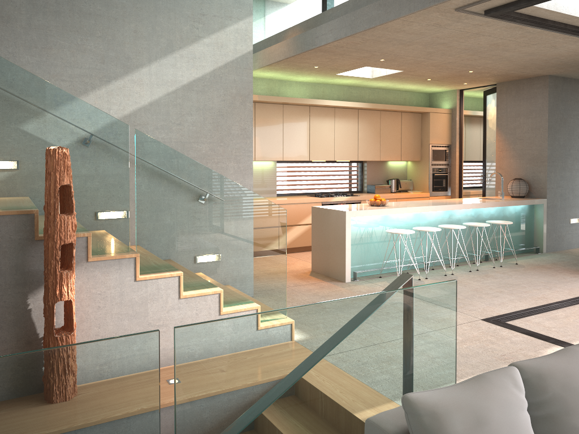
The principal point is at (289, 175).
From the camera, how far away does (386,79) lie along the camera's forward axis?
8760mm

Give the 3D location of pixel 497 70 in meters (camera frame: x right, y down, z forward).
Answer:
(3.29, -1.64, 7.88)

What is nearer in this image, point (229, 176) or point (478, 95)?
point (229, 176)

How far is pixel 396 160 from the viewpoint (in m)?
9.63

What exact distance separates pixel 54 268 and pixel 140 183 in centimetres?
84

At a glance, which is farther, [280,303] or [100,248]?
[280,303]

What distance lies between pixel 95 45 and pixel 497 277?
219 inches

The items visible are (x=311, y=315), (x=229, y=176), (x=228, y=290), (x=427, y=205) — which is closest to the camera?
(x=311, y=315)

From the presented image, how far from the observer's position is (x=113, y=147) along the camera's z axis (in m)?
3.57

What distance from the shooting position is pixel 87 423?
1.52 meters

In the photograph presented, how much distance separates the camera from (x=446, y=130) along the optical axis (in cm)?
997

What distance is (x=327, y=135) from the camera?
28.9 feet

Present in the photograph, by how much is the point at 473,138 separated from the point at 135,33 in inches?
314

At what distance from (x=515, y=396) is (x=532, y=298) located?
15.0 feet

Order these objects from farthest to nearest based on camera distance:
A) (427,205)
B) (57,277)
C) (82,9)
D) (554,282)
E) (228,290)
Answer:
(427,205), (554,282), (82,9), (228,290), (57,277)

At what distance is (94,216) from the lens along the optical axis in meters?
3.52

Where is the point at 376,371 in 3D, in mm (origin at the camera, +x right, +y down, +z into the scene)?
(364, 818, 2079)

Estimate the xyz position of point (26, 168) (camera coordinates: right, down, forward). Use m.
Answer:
(-1.74, -0.05, 3.30)

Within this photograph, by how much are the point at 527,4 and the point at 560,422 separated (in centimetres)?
383

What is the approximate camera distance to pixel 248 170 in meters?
5.57

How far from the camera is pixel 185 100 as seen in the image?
5184 millimetres

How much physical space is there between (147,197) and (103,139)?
1.71 ft
